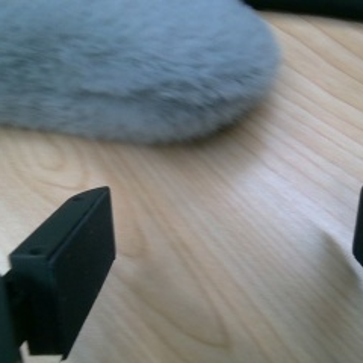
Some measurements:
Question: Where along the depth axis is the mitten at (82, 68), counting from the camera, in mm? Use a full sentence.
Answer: The distance between the lens and the mitten at (82, 68) is 112 millimeters.

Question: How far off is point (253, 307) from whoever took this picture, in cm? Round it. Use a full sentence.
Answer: Point (253, 307) lies at roughly 10 centimeters from the camera.

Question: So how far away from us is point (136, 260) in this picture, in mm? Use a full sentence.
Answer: The distance between the lens and point (136, 260) is 114 millimeters.

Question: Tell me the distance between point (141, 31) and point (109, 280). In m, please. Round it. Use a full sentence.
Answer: Taking depth into account, point (141, 31) and point (109, 280) are 0.08 meters apart.

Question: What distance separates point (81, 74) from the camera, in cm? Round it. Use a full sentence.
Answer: From the viewpoint of this photo, point (81, 74) is 11 centimeters away.

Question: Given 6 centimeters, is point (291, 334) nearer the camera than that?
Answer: No

